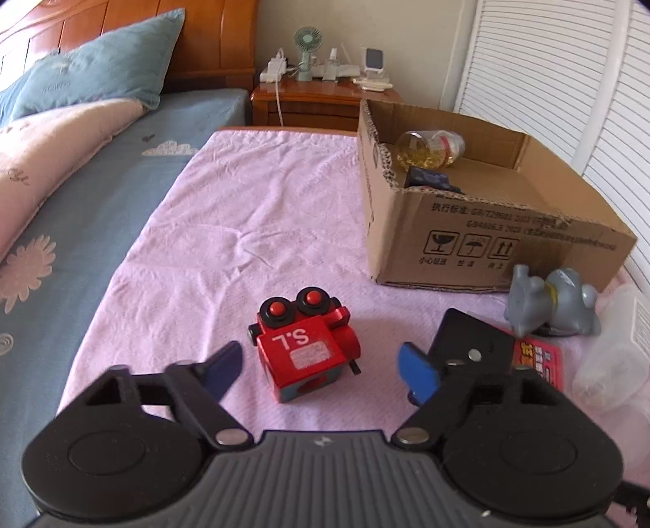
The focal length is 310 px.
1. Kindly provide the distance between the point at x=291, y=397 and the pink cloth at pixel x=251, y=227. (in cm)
14.5 cm
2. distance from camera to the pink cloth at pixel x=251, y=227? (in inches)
9.5 in
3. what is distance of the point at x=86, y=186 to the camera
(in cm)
42.6 cm
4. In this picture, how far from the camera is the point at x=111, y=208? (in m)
0.388 m
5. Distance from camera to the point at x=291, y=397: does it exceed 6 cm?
yep
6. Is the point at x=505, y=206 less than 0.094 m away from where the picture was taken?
nope
